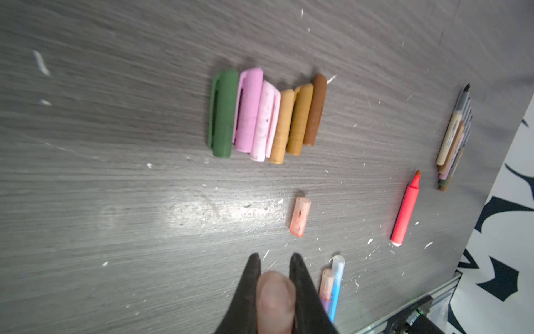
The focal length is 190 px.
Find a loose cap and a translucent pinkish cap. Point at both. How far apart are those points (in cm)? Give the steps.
Loose cap: at (300, 216), depth: about 18.6 cm
Translucent pinkish cap: at (274, 300), depth: about 6.0 cm
Difference in the image plane: about 3.0 cm
Depth difference = 18.6 - 6.0 = 12.6 cm
Straight-line distance = sqrt(difference in the image plane^2 + depth difference^2) = sqrt(3.0^2 + 12.6^2) = 13.0 cm
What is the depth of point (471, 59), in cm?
28.7
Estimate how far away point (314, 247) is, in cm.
23.0
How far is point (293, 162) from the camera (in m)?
0.181
